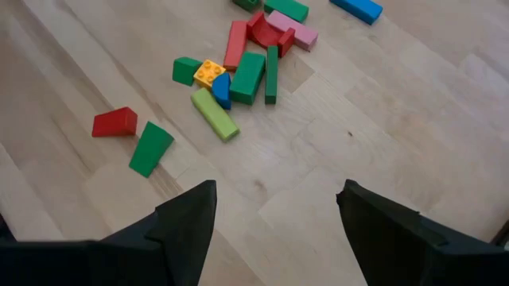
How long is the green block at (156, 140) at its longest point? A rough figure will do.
6 cm.
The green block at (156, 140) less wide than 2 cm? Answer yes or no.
No.
